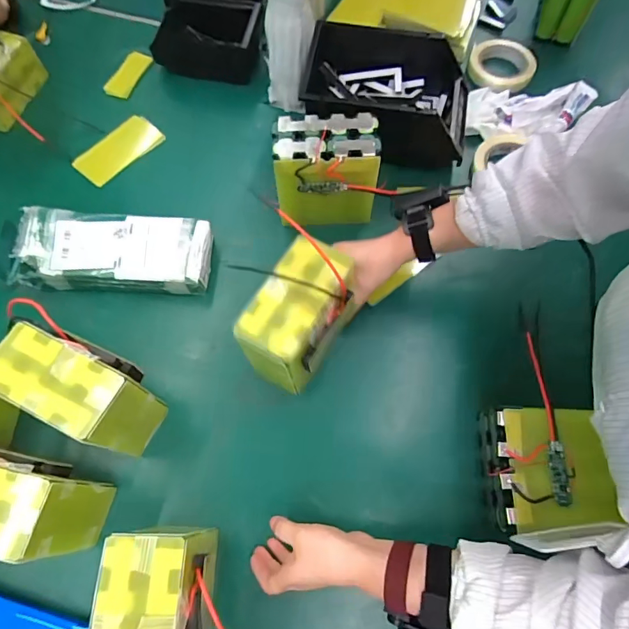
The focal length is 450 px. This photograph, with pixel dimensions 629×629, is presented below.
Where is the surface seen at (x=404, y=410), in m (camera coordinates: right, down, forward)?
(0.123, 0.131, 0.602)

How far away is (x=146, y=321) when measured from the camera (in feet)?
2.12

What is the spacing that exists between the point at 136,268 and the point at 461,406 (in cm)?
47.6

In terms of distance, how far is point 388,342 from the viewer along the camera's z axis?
24.75 inches

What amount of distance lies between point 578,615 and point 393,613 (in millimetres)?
146

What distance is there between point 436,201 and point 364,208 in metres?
0.13

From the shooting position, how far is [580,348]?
1.936ft

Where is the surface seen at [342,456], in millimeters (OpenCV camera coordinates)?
(38, 189, 590)

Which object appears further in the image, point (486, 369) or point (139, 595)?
point (486, 369)

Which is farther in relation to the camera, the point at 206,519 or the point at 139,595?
the point at 206,519

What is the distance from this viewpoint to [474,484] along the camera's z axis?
1.800 ft

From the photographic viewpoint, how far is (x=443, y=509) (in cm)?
54.5

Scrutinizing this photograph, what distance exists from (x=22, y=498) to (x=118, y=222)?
1.224 feet

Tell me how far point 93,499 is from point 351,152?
49.8 centimetres

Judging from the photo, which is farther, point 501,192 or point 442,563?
point 501,192

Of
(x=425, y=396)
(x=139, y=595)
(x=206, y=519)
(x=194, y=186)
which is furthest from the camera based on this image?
(x=194, y=186)

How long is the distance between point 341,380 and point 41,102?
0.66m

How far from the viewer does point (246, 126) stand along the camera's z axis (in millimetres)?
773

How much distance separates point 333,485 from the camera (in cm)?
57.4

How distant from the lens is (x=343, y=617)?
1.640 ft

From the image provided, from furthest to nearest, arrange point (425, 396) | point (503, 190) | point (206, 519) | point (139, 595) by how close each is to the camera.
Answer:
point (425, 396), point (206, 519), point (503, 190), point (139, 595)

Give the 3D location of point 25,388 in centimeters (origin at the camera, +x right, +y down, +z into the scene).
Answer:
(-28.8, 7.4, 44.6)

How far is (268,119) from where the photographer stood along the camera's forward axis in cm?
77.1
